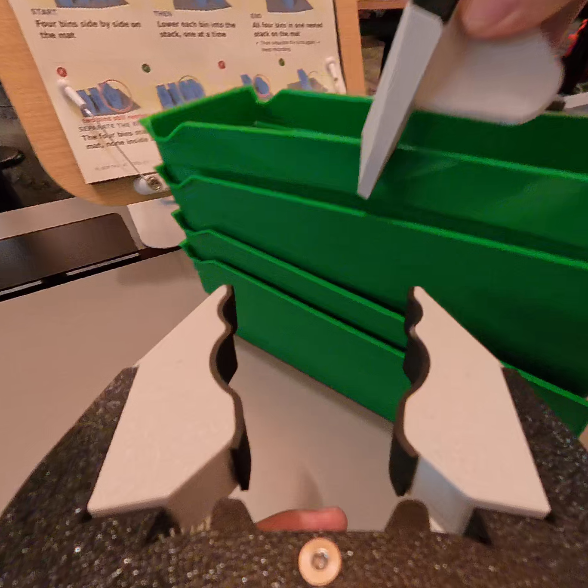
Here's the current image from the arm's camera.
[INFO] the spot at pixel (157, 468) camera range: 0.066 m
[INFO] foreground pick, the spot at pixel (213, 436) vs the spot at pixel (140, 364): the spot at pixel (213, 436)
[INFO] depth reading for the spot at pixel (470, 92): 0.130 m
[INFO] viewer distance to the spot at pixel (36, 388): 0.304 m
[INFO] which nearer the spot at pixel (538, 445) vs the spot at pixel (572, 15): the spot at pixel (538, 445)
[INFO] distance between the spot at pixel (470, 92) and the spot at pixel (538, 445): 0.125 m
